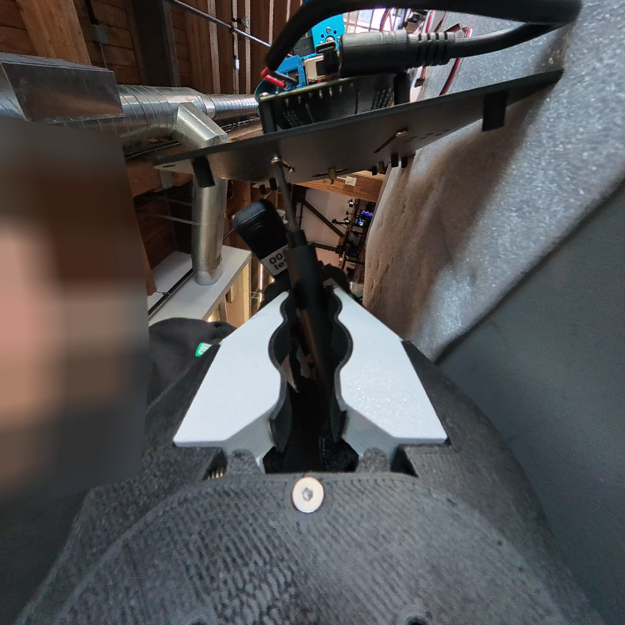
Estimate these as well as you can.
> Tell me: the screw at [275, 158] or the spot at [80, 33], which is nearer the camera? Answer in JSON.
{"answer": "screw at [275, 158]"}
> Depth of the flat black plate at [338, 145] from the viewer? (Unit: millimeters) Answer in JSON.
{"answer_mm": 105}
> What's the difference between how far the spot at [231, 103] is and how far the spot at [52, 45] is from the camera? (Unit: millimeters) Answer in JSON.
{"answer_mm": 1605}
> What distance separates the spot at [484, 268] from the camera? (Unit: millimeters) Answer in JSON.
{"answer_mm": 90}
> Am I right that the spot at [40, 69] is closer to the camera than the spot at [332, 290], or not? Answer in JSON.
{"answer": false}
